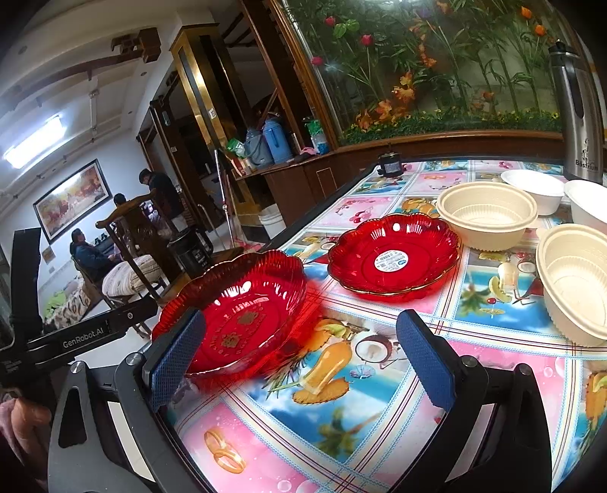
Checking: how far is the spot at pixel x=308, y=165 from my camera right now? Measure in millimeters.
about 1496 millimeters
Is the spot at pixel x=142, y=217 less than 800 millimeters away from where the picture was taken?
no
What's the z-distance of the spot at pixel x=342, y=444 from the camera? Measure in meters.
about 0.117 meters
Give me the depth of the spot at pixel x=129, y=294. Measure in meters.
about 1.216 meters
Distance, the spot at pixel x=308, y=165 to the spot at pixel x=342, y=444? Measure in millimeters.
about 1539 millimeters
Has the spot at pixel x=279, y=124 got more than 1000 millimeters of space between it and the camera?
yes
